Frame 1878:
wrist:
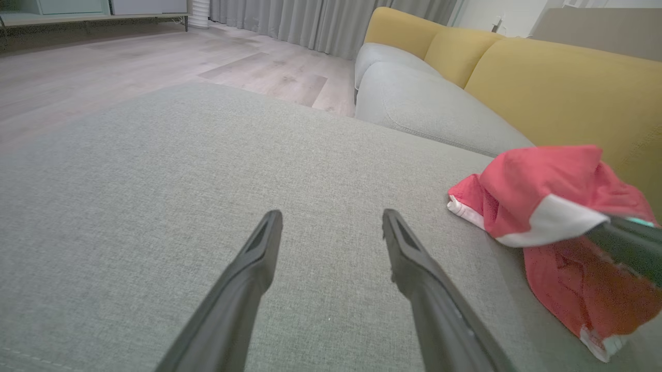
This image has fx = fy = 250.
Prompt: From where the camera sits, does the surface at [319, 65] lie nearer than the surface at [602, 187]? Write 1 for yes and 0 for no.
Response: 0

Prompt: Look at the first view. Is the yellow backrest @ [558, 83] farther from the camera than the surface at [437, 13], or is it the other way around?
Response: surface at [437, 13]

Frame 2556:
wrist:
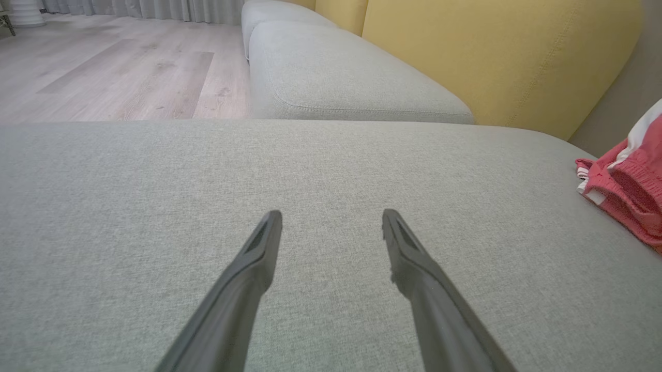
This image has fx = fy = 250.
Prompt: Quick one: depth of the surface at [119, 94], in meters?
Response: 1.18

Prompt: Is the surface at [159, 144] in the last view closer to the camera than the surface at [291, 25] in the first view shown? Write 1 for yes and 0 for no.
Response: 1

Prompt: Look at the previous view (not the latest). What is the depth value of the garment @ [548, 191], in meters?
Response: 0.19

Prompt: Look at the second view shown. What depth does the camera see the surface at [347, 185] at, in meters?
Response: 0.25

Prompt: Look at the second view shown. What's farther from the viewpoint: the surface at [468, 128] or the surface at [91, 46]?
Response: surface at [91, 46]

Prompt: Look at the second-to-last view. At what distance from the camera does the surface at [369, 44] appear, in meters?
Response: 2.37

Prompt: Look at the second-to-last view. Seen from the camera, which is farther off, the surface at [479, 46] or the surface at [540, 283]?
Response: surface at [479, 46]

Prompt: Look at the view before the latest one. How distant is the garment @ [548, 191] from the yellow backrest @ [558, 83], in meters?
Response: 0.97

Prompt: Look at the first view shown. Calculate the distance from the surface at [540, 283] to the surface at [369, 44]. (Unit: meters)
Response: 2.65

